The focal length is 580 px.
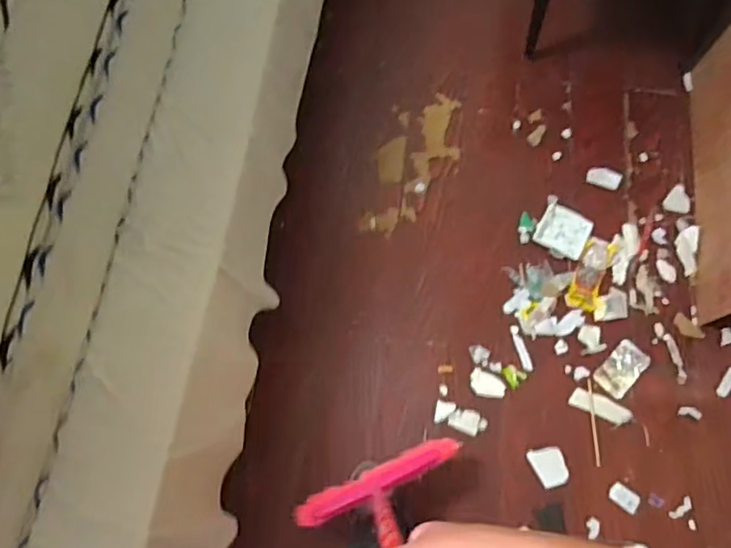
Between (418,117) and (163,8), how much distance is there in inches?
28.08

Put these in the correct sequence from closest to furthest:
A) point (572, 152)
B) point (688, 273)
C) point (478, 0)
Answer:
point (688, 273) → point (572, 152) → point (478, 0)

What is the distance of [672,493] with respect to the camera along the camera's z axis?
49.61 inches

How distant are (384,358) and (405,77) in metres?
0.815

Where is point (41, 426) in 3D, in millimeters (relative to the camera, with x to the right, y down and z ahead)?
(-493, 233, 908)

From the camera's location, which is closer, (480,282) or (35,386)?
(35,386)

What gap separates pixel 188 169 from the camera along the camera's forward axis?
112.9 centimetres

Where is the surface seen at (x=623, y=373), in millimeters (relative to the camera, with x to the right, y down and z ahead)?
(605, 232, 1336)

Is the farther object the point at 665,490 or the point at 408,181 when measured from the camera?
the point at 408,181

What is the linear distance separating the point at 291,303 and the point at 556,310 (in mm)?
656

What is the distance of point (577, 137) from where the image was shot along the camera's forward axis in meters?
1.572

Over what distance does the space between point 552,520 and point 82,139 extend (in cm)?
117.5

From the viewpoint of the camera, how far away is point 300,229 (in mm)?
1529

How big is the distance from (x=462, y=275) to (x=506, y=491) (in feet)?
1.690

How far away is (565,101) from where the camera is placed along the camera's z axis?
1.588 meters

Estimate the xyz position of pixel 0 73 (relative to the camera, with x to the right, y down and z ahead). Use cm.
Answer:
(-44.3, -24.5, 72.3)

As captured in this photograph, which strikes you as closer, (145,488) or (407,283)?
(145,488)

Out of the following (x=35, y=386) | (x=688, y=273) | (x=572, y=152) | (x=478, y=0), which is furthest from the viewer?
(x=478, y=0)

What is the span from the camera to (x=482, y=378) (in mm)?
1367

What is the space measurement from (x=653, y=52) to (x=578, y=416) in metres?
1.164

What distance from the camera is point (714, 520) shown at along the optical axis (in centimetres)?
124.1

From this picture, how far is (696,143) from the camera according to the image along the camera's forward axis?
5.007 ft

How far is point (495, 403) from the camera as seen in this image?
1349mm
